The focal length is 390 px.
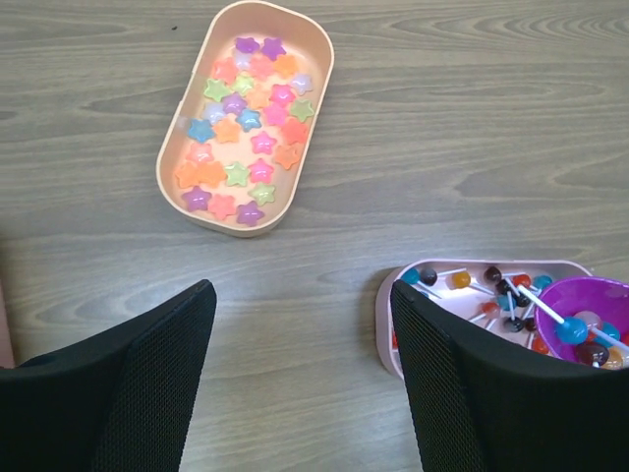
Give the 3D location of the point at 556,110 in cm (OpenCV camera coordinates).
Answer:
(24.8, -13.4, 39.4)

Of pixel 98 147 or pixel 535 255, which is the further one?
pixel 535 255

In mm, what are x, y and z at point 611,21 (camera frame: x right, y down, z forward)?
(329, -245, 426)

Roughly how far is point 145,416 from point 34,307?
0.859ft

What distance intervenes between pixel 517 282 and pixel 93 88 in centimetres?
40.3

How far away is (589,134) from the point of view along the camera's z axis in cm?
39.6

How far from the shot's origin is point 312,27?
320 mm

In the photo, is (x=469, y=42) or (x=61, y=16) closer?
(x=61, y=16)

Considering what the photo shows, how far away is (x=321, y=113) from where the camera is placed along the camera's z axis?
35.1 cm

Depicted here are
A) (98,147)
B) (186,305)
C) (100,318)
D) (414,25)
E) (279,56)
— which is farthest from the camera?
(414,25)

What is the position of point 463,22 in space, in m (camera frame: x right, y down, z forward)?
(0.151, -0.226, 0.394)

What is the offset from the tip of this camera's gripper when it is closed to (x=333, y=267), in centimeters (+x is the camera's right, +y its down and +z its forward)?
(2.0, 0.4, 17.9)

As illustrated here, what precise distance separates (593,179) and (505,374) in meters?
0.420

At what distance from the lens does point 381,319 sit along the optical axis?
0.312m

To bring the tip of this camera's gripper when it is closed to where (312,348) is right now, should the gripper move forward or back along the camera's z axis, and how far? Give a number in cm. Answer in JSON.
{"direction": "forward", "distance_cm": 16.5}

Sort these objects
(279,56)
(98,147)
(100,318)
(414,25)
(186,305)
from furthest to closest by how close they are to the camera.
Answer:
(414,25) > (279,56) > (98,147) > (100,318) > (186,305)

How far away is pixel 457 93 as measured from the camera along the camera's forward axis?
0.378 m

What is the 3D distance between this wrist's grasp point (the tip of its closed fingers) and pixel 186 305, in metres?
0.046

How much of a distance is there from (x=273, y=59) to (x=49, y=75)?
0.616 feet

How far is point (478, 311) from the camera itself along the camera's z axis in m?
0.341

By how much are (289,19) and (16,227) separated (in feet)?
0.904

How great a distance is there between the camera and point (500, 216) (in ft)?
1.189

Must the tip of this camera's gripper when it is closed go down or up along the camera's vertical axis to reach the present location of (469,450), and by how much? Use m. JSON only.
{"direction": "down", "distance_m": 0.022}

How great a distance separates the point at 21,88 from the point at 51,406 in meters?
0.357

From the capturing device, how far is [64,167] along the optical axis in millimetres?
307

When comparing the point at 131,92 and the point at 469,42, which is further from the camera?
the point at 469,42

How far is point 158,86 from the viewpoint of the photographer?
33.1 centimetres
